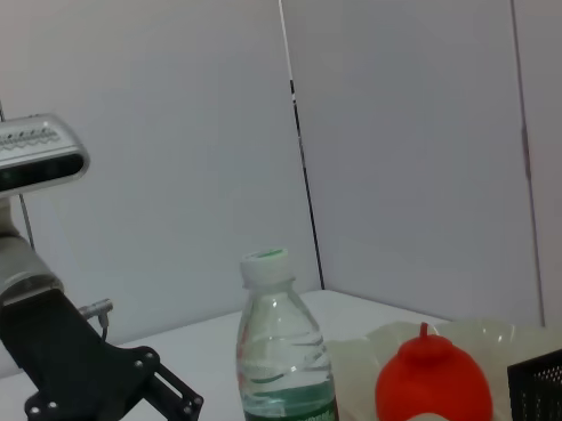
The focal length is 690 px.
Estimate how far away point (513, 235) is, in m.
0.685
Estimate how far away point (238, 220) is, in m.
0.984
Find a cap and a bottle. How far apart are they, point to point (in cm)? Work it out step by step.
Cap: pixel (266, 267), depth ≈ 41.3 cm
Bottle: pixel (283, 366), depth ≈ 41.4 cm
Difference across the image ≈ 6.0 cm
Depth difference = 41.4 − 41.3 = 0.1 cm
Straight-line distance = √(difference across the image² + depth difference²) = √(6.0² + 0.1²) = 6.0 cm
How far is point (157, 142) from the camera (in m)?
0.930
